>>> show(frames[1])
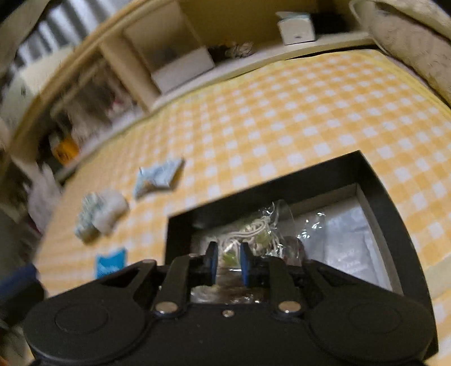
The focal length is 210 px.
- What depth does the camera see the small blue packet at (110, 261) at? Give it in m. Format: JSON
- {"answer_m": 0.279}
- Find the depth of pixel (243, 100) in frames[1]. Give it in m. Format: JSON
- {"answer_m": 0.385}
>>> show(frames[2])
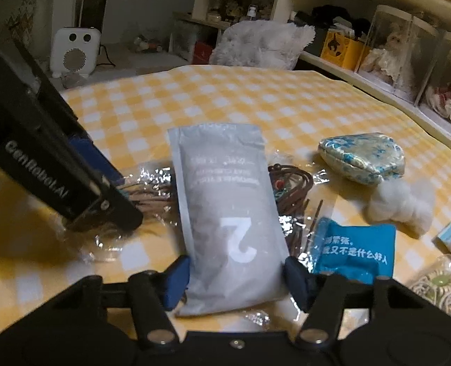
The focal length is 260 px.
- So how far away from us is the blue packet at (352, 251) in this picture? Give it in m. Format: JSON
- {"answer_m": 0.166}
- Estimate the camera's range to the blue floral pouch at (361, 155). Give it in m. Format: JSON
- {"answer_m": 0.212}
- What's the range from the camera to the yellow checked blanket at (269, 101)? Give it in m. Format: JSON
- {"answer_m": 0.352}
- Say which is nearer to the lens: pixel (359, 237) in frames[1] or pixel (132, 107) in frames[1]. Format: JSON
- {"answer": "pixel (359, 237) in frames[1]"}
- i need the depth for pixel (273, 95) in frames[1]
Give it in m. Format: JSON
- {"answer_m": 0.358}
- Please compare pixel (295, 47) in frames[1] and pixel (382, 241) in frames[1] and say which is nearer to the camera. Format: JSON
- {"answer": "pixel (382, 241) in frames[1]"}
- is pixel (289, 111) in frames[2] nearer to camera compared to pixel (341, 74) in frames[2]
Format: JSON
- {"answer": true}
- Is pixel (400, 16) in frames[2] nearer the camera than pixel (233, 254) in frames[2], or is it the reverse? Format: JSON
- {"answer": "pixel (233, 254) in frames[2]"}
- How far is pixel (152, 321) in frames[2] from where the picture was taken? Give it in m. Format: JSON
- {"answer_m": 0.060}
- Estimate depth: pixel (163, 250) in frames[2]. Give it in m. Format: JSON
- {"answer_m": 0.171}
